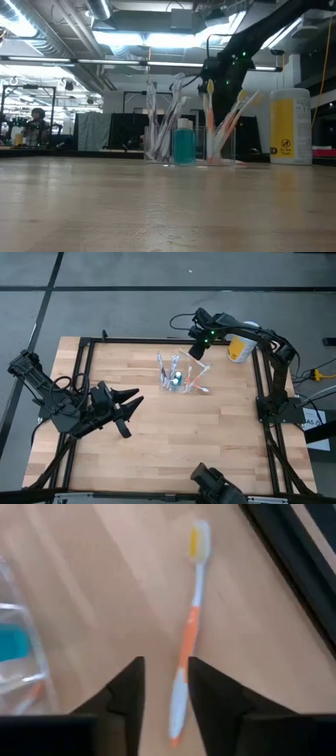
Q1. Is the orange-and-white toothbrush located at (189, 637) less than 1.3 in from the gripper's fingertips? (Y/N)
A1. N.

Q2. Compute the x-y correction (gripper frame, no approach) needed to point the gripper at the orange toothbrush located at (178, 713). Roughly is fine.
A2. Right by 1 in / down by 3 in.

